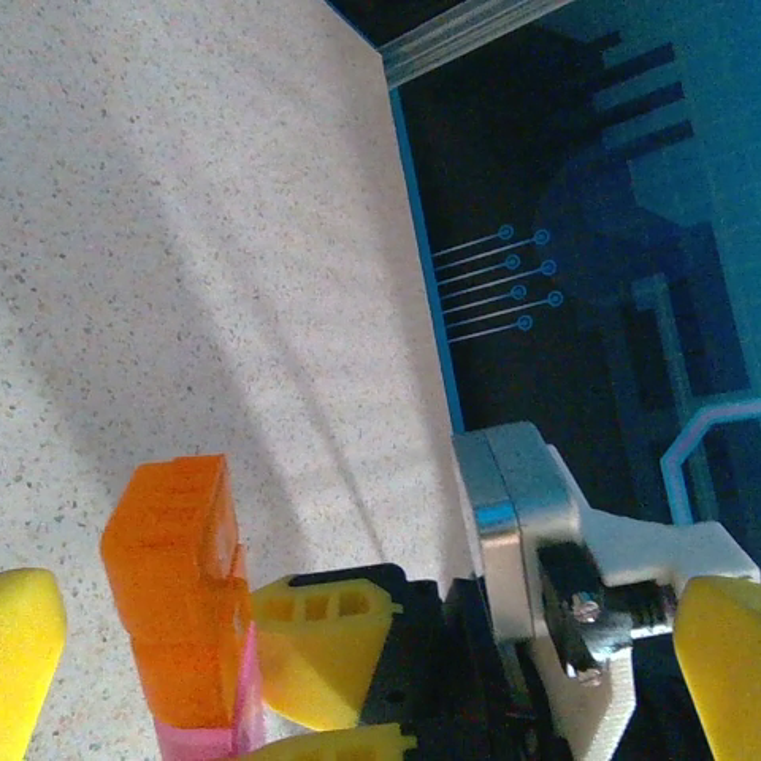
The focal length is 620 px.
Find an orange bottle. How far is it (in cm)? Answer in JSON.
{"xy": [173, 555], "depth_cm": 12.5}
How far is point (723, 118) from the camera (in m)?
0.622
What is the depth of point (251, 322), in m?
0.430
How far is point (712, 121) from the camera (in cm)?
62.7
